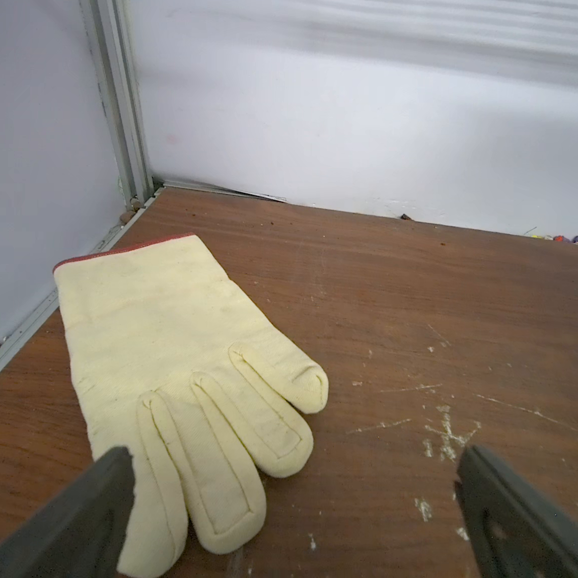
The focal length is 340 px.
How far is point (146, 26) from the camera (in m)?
0.383
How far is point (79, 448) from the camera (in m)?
0.198
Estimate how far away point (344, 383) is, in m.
0.247
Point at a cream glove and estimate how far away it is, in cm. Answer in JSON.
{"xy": [185, 369], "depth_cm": 22.5}
